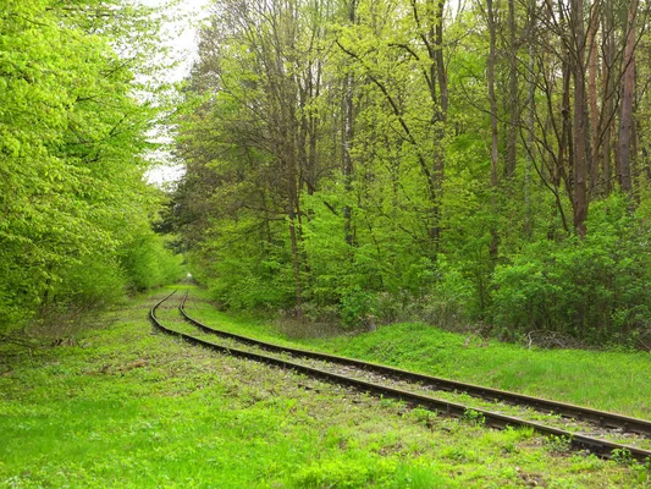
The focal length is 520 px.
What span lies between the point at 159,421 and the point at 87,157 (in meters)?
7.00

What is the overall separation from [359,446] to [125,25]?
11.9m

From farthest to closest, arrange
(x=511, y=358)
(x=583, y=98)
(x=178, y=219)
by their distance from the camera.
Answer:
(x=178, y=219), (x=583, y=98), (x=511, y=358)

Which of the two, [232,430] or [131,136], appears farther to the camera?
[131,136]

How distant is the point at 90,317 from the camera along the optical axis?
27433 mm

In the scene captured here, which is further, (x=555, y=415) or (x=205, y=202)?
(x=205, y=202)

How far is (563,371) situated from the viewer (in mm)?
10918

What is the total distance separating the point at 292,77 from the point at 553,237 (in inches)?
549

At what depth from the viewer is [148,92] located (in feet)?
45.3

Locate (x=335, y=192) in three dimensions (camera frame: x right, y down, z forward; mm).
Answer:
(420, -2253, 22539)

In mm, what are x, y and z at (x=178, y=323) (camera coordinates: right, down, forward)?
(-6737, 3619, 23773)

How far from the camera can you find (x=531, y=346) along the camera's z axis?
44.6 feet

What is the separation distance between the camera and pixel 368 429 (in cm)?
796

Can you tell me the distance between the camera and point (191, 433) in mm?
7911

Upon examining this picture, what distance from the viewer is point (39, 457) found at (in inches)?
272

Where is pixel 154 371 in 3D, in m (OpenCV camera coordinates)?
(-4.27, 3.15, 12.91)

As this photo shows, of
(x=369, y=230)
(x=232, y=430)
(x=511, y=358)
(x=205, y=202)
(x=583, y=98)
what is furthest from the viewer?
(x=205, y=202)

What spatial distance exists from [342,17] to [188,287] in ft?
154

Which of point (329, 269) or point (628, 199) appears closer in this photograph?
point (628, 199)

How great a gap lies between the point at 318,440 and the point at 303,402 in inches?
83.1

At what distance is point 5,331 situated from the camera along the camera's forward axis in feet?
54.8

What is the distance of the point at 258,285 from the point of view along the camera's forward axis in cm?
2622

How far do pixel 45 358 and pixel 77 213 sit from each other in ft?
21.0
